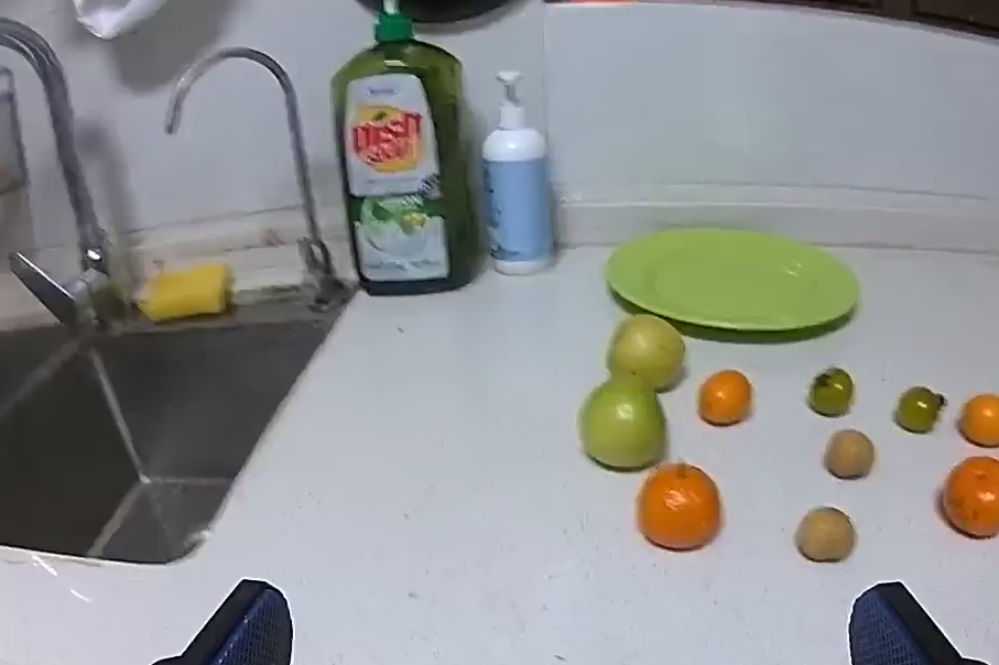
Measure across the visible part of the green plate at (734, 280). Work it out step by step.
Actual size ≈ 22.0 cm
Edges: (605, 273), (859, 286)
Apparent size = √((859 - 605)² + (286 - 273)²) = 254 px
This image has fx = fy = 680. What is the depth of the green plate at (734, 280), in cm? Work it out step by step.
Depth = focal length × actual size / apparent size = 680 × 22.0 / 254 = 58.9 cm
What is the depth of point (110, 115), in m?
0.597
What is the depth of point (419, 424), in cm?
41.9
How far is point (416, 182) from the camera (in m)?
0.535
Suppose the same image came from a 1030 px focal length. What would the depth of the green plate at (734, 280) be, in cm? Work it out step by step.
Depth = focal length × actual size / apparent size = 1030 × 22.0 / 254 = 89.2 cm
